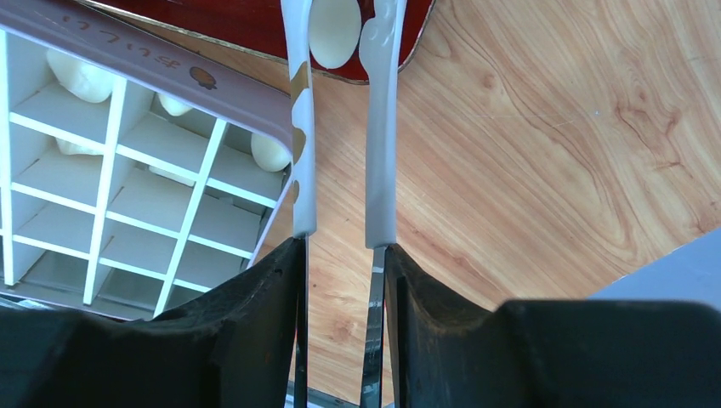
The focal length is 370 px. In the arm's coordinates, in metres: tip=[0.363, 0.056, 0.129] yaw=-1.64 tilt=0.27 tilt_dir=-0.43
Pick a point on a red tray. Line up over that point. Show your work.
Red tray: pixel (241, 23)
Where the gripper would land: (332, 128)
Gap right in the picture ≈ -0.046 m
Gap up in the picture ≈ 0.066 m
Picture right, in the arm's axes = (cos(yaw), sin(yaw)) = (cos(-1.64), sin(-1.64)) = (-0.069, -0.998)
Picture up, in the arm's axes = (-sin(yaw), cos(yaw)) = (0.998, -0.069)
Move = gap right × picture right + gap up × picture up = -0.046 × (-0.069, -0.998) + 0.066 × (0.998, -0.069) = (0.069, 0.041) m
Goal = tip + move = (0.363, 0.056) + (0.069, 0.041) = (0.432, 0.097) m
Length of the move = √(0.069² + 0.041²) = 0.080 m
Lined up already (within 0.02 m)? 0.080 ≥ 0.02, so no
